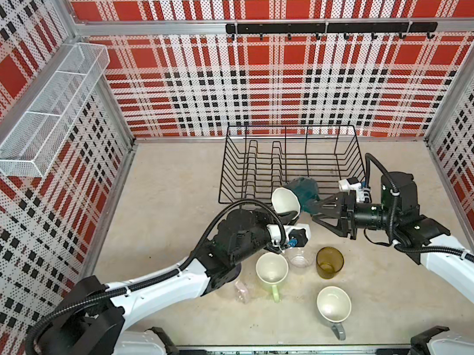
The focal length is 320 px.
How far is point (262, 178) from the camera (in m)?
1.088
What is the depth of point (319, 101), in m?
1.174
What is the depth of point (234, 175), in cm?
107.5
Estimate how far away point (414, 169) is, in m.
1.131
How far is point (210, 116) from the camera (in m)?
1.215
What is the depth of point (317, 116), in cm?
123.5
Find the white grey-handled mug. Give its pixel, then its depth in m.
(334, 304), 0.851 m
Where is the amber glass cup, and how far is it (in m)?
(329, 261), 0.901 m
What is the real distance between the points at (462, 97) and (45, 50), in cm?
126.6
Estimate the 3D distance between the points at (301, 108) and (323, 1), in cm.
40.3
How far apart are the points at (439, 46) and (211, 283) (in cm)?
95.6
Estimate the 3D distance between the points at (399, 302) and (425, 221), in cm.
35.0
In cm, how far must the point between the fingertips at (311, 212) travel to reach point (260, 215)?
12.2
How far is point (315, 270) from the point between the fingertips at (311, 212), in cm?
22.8
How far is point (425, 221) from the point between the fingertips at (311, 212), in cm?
24.2
